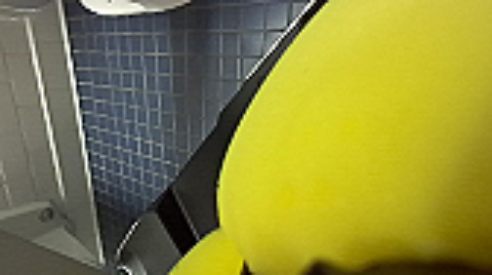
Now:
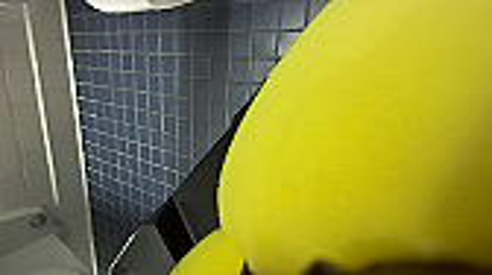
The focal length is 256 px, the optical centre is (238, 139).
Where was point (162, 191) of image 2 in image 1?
[163, 184]
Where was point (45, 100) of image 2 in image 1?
[48, 101]
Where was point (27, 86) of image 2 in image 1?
[31, 87]
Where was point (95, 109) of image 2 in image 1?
[95, 108]
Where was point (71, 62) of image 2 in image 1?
[71, 64]
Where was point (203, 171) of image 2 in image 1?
[198, 162]
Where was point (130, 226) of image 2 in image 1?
[132, 216]
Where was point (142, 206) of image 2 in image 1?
[144, 199]
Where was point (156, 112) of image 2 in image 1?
[154, 109]
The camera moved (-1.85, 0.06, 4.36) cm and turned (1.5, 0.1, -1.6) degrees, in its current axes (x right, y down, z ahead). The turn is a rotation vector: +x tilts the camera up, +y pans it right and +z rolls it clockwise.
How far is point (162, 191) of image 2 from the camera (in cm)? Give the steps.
Match in image 1: (163, 184)
Lens distortion: small
With the camera's turn undone = (163, 184) rotated by (-1.5, -0.1, 1.6) degrees = (161, 189)
Shift in y = 189 - 191 = -2 px, too small to triangulate
Depth by eye ≈ 77.0 cm
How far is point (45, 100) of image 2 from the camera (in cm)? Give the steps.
Match in image 1: (48, 101)
Lens distortion: small
With the camera's turn undone = (48, 101) rotated by (-1.5, -0.1, 1.6) degrees = (49, 103)
Shift in x = 49 - 45 = 4 px, too small to triangulate
Depth by eye ≈ 83.9 cm
